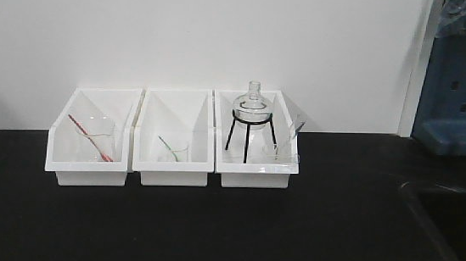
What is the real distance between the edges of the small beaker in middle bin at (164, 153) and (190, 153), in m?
0.058
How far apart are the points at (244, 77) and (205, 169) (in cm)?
26.3
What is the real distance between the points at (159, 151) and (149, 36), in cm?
25.8
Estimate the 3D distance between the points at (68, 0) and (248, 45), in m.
0.400
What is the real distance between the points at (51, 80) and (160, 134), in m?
0.285
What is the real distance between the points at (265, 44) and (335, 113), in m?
0.246
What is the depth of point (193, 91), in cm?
96.6
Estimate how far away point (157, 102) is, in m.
0.974
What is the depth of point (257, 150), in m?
0.937
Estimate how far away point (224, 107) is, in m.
0.970
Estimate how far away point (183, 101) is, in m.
0.970
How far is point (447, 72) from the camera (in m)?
0.909
